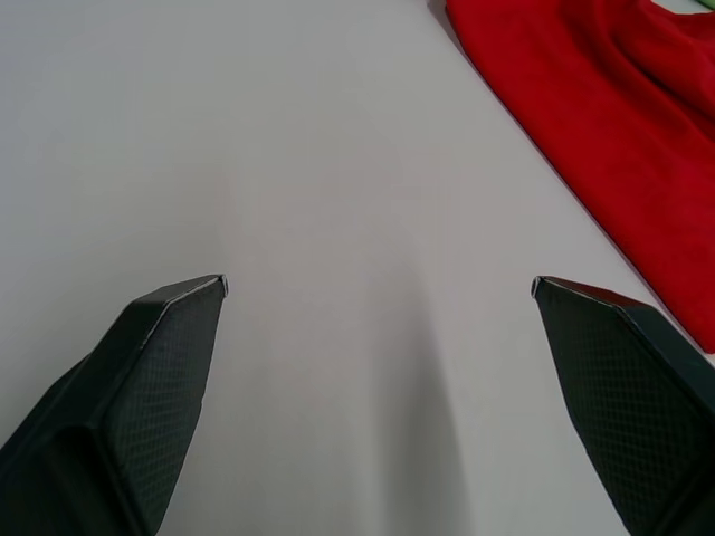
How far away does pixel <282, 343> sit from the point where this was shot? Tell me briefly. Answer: About 12.4 centimeters.
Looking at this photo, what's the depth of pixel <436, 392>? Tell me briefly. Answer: I'd say 12.7 centimeters.
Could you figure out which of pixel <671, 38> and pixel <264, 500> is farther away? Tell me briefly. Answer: The more distant is pixel <671, 38>.
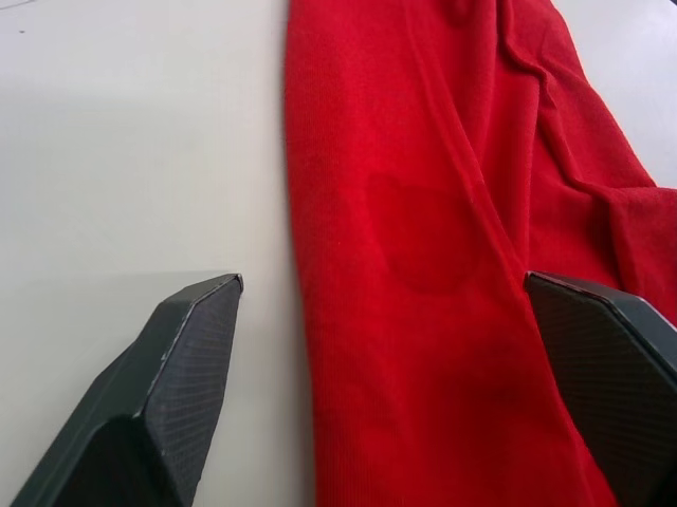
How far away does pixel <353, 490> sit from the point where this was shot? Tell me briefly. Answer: About 7.6 centimeters.
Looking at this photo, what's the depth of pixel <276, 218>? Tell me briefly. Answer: I'd say 12.3 centimeters.
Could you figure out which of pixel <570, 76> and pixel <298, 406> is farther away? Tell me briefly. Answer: The more distant is pixel <570, 76>.
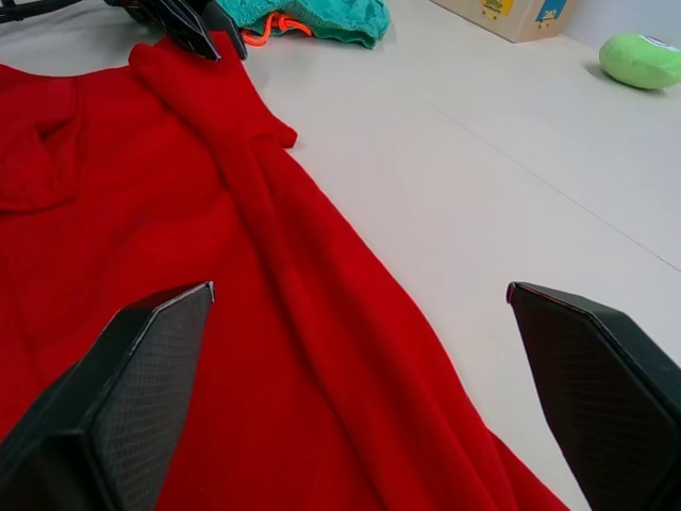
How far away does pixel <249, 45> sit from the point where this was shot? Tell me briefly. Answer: About 40.6 centimeters.
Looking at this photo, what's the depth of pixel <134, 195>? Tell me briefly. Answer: I'd say 23.0 centimeters.
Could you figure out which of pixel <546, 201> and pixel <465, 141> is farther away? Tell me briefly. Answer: The more distant is pixel <465, 141>.
